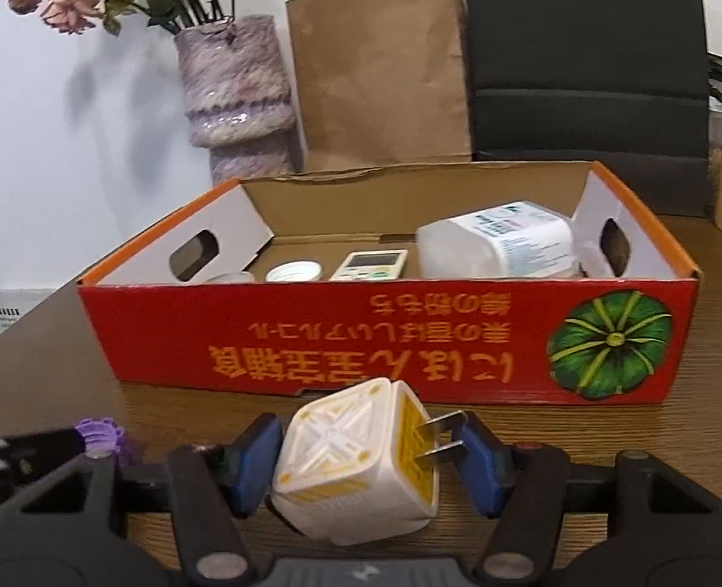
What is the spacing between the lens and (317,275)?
0.354 m

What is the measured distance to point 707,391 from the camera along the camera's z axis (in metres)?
0.207

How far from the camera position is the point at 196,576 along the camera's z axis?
52 millimetres

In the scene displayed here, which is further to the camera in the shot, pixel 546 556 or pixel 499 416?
pixel 499 416

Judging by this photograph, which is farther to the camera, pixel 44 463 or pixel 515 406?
pixel 515 406

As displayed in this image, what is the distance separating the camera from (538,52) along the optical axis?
0.414 m

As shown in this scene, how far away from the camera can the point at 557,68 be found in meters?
0.416

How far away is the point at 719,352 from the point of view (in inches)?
9.16

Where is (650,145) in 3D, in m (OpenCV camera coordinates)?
(0.294, -0.153, 0.416)

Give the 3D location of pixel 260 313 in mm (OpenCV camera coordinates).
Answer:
(-48, 10, 229)

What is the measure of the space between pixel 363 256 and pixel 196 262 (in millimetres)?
131

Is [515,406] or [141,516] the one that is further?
[515,406]

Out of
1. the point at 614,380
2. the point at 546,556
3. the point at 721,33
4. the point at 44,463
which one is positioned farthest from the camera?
the point at 721,33

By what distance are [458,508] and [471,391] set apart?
0.064 metres

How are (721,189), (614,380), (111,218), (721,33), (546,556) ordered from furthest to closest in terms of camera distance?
(111,218) → (721,33) → (721,189) → (614,380) → (546,556)

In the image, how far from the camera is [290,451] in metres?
0.122

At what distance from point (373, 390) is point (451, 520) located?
79 millimetres

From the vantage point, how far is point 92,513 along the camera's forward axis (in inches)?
2.45

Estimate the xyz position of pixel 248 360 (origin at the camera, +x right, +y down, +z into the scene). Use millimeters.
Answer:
(-59, 35, 247)

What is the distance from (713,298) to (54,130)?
97.6 cm

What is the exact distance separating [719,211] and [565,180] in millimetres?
192

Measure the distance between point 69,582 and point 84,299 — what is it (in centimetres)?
25.2

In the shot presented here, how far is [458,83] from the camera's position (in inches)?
19.22
